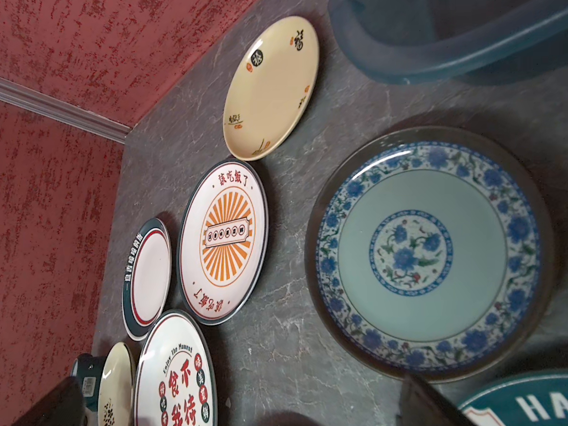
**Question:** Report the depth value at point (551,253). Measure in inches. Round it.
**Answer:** 7 inches

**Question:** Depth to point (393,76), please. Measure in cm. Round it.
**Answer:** 17 centimetres

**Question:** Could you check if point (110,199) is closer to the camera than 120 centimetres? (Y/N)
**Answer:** Y

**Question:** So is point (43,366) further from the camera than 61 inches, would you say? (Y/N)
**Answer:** N

